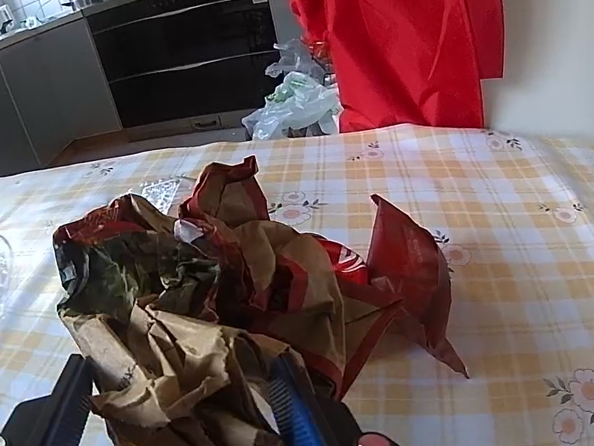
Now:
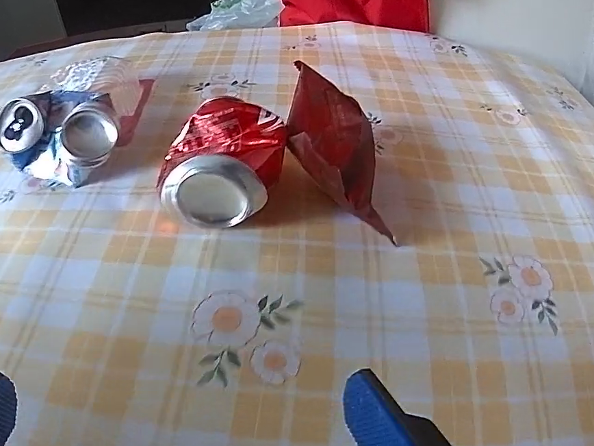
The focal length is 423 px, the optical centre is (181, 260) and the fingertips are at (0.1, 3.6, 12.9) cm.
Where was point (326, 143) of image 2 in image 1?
[407, 286]
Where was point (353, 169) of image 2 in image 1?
[431, 309]
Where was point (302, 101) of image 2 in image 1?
[381, 239]
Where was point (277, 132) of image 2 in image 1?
[358, 273]
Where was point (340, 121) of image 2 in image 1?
[417, 258]
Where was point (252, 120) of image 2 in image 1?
[333, 260]
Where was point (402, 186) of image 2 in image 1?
[473, 313]
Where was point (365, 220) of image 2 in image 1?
[438, 357]
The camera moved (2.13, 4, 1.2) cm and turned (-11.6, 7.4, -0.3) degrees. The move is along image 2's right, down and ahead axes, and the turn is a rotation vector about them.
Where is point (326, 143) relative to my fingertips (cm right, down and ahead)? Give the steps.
In image 1: (407, 286)
Lens distortion: too large to triangulate
Estimated depth ≈ 24.5 cm
Right of the camera ≈ 9.0 cm
Down from the camera ≈ -7.3 cm
Offset = (right, down, depth) - fingertips = (9.0, -7.3, 24.5) - (0.1, 3.6, 12.9) = (8.9, -10.9, 11.6) cm
Would closing now pinch that exact spot? no
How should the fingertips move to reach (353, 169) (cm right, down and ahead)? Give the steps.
In image 1: (431, 309)
Lens distortion: too large to triangulate
Estimated depth ≈ 24.5 cm
Right of the camera ≈ 10.7 cm
Down from the camera ≈ -5.7 cm
Offset = (right, down, depth) - fingertips = (10.7, -5.7, 24.5) - (0.1, 3.6, 12.9) = (10.6, -9.3, 11.6) cm
Would closing now pinch that exact spot? no
